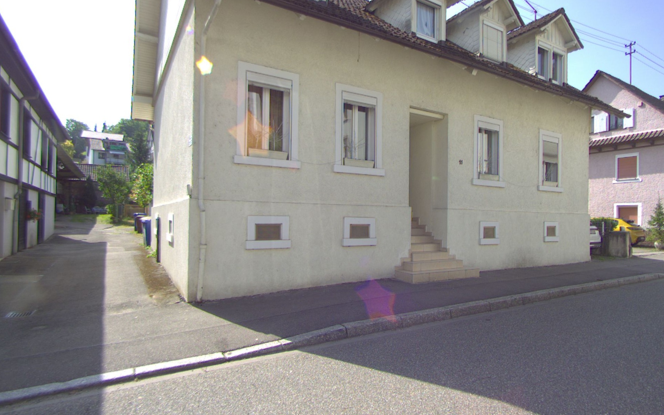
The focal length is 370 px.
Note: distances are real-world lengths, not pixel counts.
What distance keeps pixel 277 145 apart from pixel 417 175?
4241 mm

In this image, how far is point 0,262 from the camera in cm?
901

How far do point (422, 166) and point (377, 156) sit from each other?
2200 millimetres

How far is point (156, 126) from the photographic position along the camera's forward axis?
11206 millimetres

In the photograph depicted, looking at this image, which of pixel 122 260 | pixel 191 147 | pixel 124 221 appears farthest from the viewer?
pixel 124 221

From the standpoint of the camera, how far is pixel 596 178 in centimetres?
2193

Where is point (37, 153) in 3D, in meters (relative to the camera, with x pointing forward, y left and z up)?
(14.40, 11.65, 2.07)

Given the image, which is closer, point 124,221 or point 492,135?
point 492,135

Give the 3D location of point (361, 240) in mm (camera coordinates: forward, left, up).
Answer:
(7973, -631, -687)

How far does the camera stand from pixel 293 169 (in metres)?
7.24

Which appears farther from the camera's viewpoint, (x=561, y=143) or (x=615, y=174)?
(x=615, y=174)

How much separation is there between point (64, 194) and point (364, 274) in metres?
45.2

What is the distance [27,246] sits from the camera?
1239 cm

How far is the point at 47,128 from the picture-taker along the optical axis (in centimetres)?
1624

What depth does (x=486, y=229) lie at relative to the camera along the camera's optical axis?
33.4ft

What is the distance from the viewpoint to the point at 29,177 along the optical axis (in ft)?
43.1

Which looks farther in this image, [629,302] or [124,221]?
[124,221]

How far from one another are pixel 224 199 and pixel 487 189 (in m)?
7.33

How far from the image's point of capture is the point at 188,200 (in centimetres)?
620

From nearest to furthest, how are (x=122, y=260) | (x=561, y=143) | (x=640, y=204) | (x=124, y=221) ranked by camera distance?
(x=122, y=260), (x=561, y=143), (x=640, y=204), (x=124, y=221)

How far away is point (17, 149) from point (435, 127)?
1231cm

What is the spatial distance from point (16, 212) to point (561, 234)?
58.1ft

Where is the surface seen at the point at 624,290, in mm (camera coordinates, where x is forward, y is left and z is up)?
(8288, -6569, -1803)
